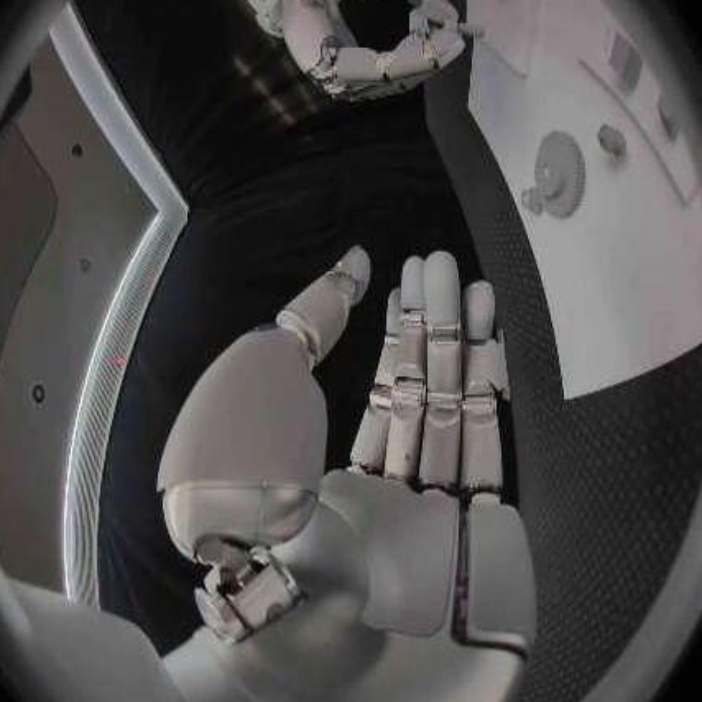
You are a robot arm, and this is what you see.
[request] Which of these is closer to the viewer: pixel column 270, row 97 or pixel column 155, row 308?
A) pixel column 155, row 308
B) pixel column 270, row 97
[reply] B
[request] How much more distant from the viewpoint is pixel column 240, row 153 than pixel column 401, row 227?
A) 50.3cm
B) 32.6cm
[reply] B
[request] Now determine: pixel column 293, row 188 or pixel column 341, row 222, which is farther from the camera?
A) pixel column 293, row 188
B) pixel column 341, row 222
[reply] A
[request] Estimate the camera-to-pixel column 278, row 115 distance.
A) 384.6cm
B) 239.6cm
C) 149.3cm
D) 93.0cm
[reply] D
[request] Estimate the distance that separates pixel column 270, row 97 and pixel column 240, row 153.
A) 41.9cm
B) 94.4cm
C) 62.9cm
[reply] A
